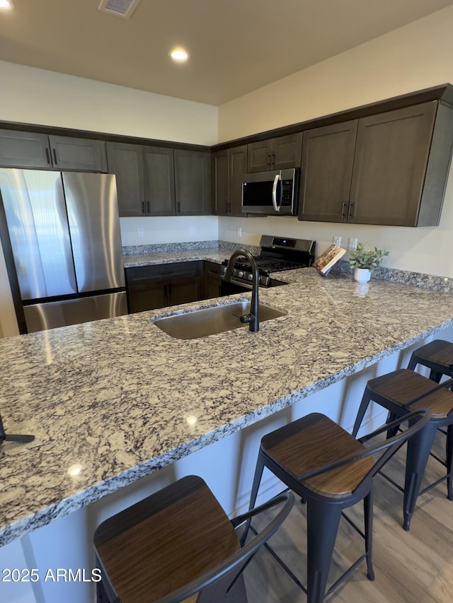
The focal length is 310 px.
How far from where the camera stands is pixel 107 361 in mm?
1195

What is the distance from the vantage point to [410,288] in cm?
233

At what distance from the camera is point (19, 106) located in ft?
9.49

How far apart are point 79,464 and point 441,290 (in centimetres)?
246

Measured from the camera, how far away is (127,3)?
1.88 meters

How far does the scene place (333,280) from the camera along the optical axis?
8.31ft

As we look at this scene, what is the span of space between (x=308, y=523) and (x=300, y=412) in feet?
2.01

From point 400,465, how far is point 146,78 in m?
3.93

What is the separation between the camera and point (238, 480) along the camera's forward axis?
1.55 m

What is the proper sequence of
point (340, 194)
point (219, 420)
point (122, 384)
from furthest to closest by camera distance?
point (340, 194)
point (122, 384)
point (219, 420)

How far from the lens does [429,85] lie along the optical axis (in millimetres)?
2082

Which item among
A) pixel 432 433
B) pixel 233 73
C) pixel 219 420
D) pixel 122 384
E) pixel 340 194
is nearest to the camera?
pixel 219 420

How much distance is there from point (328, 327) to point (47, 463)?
1259 millimetres

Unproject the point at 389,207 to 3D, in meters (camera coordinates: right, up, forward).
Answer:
(1.13, 0.65, 2.14)

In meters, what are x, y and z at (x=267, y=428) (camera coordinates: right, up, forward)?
(0.20, -0.63, 1.55)

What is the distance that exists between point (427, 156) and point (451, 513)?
2050 millimetres

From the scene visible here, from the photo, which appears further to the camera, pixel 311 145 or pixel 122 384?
pixel 311 145

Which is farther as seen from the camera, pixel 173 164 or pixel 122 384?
pixel 173 164

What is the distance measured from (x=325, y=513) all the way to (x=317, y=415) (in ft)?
1.33

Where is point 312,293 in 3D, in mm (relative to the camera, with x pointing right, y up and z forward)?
(596, 54, 2145)

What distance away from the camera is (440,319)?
5.52 ft

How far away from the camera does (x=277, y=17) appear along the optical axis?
2.03 meters
